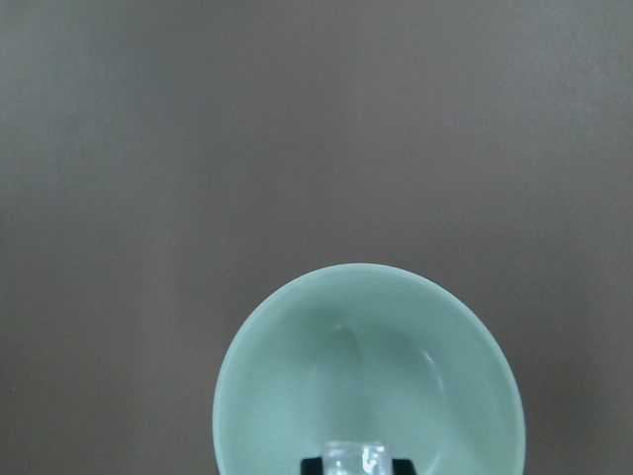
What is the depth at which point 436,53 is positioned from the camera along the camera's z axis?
0.291 meters

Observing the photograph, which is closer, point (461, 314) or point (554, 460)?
point (461, 314)

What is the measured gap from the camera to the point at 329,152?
293 millimetres

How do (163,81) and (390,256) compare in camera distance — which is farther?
(163,81)

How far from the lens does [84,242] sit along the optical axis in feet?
1.067

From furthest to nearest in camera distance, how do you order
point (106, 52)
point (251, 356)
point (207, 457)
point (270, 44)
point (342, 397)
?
point (106, 52) → point (270, 44) → point (207, 457) → point (342, 397) → point (251, 356)

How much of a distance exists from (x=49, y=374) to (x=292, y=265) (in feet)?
0.600

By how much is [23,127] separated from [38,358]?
0.187m

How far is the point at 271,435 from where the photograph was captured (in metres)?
0.231

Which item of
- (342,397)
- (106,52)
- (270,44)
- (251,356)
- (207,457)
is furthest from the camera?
(106,52)

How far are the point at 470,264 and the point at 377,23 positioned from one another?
0.173 meters

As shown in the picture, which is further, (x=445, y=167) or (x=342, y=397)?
(x=445, y=167)

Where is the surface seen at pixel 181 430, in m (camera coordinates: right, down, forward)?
(-0.082, 0.117, 0.274)

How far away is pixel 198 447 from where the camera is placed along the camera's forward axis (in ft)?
0.883

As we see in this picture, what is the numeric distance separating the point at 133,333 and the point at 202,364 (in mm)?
54

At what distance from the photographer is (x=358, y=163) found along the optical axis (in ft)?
0.939

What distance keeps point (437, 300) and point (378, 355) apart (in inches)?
2.34

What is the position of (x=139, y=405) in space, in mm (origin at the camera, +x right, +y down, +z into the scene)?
(-111, 105, 285)

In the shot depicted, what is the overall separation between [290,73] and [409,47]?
8.1cm

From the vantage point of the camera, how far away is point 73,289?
31.8 centimetres

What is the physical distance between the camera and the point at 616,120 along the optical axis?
0.255 m

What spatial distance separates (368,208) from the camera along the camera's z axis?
27.8 centimetres

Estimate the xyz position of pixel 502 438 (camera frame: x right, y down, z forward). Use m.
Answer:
(0.077, 0.085, 0.190)
